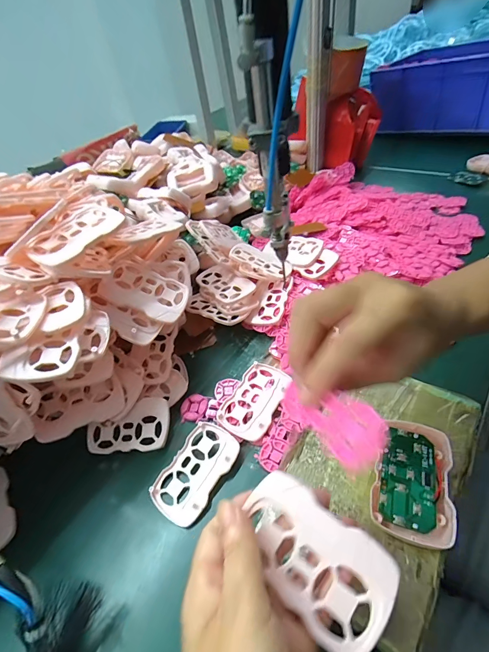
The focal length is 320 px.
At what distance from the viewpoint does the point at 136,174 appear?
58.1 centimetres

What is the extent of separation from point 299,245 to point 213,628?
0.433 m

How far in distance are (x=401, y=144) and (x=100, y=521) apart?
916 mm

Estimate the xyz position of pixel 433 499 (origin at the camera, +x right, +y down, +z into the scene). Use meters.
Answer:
(0.136, 0.125, 0.230)

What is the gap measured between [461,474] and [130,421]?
12.17 inches

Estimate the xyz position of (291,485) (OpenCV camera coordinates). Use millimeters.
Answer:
(29, 99, 198)

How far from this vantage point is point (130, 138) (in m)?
1.018

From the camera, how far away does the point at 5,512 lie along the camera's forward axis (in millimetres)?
304

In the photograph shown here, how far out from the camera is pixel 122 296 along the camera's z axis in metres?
0.329

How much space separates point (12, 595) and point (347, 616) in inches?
8.87

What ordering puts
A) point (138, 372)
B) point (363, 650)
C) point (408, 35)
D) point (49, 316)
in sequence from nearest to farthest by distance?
point (363, 650), point (49, 316), point (138, 372), point (408, 35)

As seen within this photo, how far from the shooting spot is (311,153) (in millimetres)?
691

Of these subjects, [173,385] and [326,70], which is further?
[326,70]

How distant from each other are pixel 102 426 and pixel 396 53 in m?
1.288

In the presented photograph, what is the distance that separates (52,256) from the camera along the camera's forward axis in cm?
28.0

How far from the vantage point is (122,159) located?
24.42 inches

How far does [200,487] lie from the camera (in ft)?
0.969

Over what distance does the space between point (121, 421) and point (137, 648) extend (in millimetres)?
182

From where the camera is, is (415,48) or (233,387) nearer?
(233,387)

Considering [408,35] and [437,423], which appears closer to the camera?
[437,423]

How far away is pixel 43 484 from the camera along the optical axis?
32.2 centimetres

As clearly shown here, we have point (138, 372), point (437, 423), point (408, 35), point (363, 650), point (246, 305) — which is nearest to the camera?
point (363, 650)

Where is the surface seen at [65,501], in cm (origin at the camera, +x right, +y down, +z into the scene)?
(-17.5, 17.1, 31.1)
